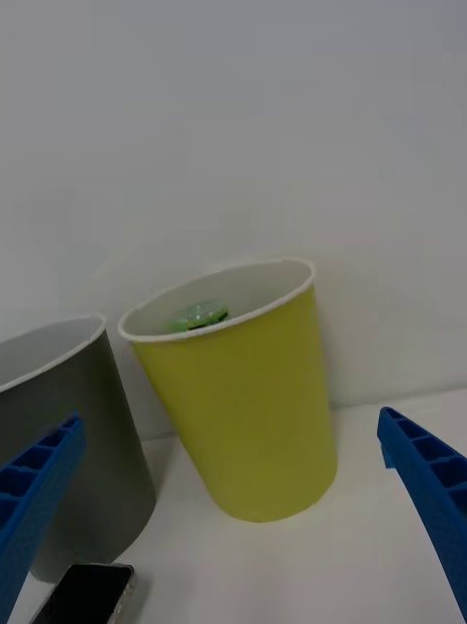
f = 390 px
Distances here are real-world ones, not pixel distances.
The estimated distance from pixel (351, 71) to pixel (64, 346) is 0.454 metres.
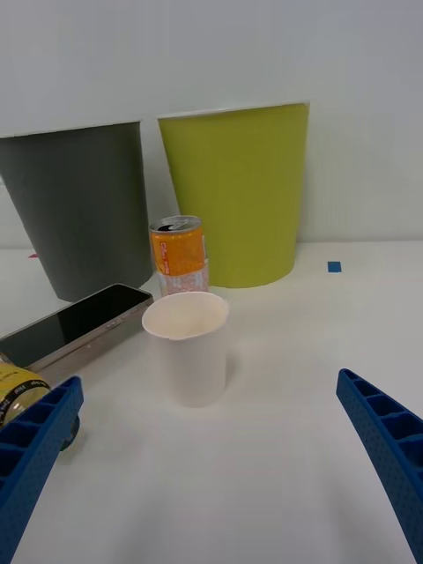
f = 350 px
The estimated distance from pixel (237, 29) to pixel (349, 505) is 0.567 metres.
